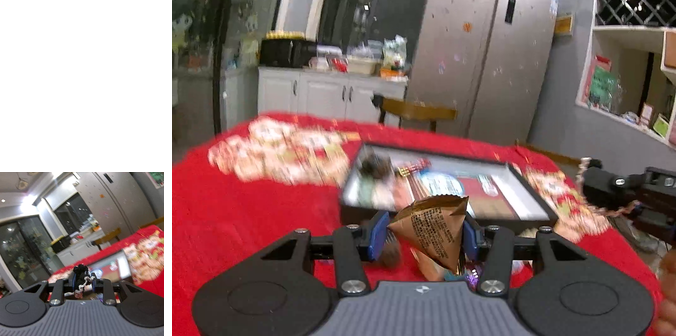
Tell me the distance from the viewpoint to the point at x=108, y=240. A rough figure will do. Answer in a sentence.
The distance between the camera and the point at x=108, y=240 comes out to 1.2 m.
Is the gap between the camera and the point at x=65, y=175 smaller than 1.2 m? Yes or no?
no
Does the camera see the point at x=57, y=250 from a shorter distance than the point at x=91, y=185? Yes or no?
no
distance the point at x=131, y=266 and the point at x=26, y=231
A rough figure will do. Answer in a sentence.
The point at x=131, y=266 and the point at x=26, y=231 are 2.3 m apart.
Ranking the point at x=131, y=266 and the point at x=26, y=231 by distance from the camera, which comes out farther? Answer in a sentence.
For the point at x=131, y=266 versus the point at x=26, y=231, the deeper object is the point at x=26, y=231.
Is the separation between the point at x=30, y=233 and the camera under 1 m? Yes or no?
no
